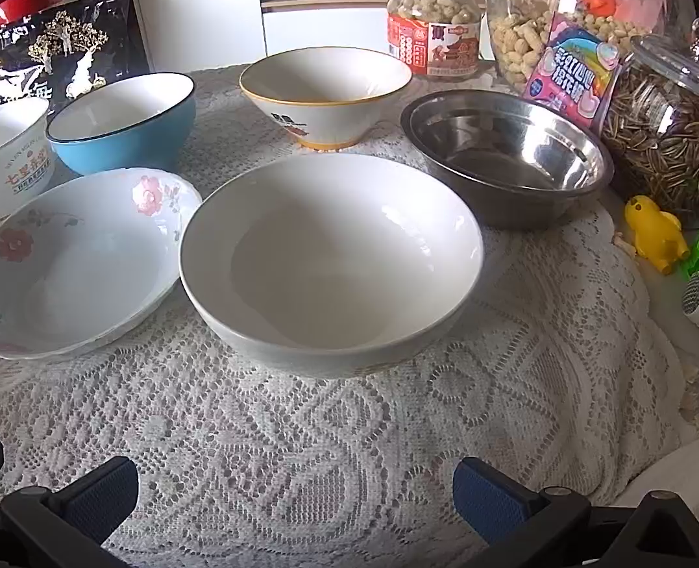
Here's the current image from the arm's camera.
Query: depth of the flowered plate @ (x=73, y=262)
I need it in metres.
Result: 0.327 m.
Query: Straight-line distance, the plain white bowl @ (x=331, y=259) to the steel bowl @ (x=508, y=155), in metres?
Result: 0.212 m.
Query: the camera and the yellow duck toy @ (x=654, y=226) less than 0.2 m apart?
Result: No.
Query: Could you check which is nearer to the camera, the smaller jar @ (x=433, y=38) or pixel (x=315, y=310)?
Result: Pixel (x=315, y=310).
